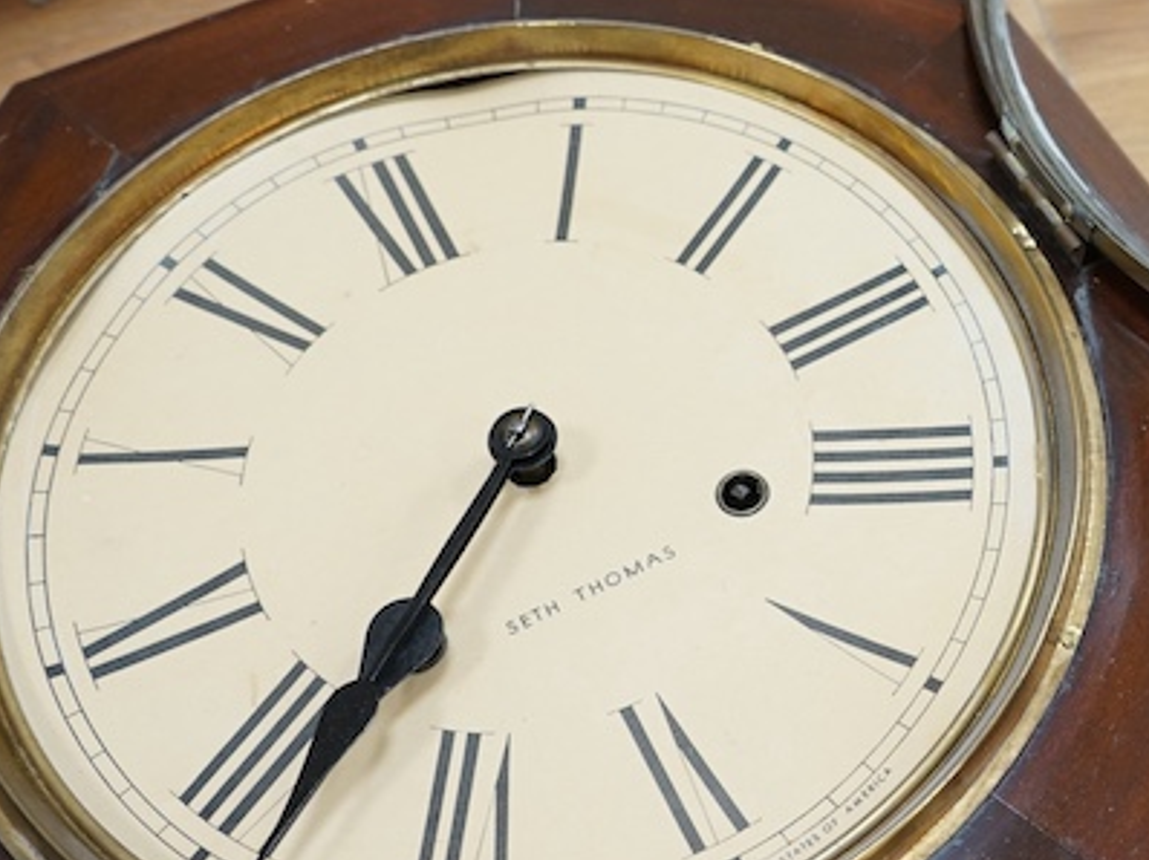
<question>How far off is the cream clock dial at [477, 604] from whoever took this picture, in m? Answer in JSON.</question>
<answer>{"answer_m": 0.766}</answer>
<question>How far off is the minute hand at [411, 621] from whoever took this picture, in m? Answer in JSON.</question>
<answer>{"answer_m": 0.745}</answer>
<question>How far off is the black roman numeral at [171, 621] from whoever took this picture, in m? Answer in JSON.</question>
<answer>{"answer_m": 0.764}</answer>
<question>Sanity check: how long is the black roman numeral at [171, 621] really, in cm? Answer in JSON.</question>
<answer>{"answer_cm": 4.5}</answer>
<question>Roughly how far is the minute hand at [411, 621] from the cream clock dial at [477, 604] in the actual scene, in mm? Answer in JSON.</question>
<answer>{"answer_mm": 25}</answer>
